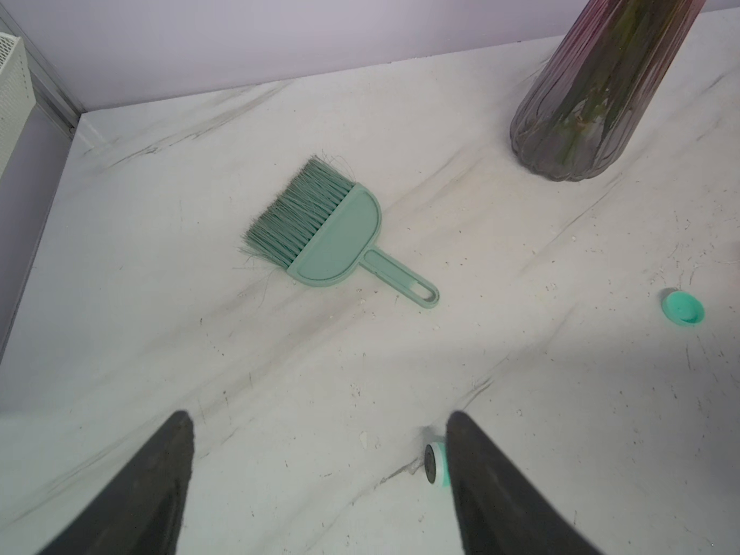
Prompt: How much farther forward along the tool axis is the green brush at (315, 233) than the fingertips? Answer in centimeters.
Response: About 26.8 centimeters

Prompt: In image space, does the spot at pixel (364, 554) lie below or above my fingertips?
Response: Below

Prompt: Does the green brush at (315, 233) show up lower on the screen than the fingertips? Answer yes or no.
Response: No

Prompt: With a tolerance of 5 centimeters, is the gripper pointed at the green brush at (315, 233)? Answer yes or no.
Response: No

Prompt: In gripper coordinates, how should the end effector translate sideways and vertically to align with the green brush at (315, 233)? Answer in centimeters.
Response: Left by 0.8 centimeters / down by 8.6 centimeters

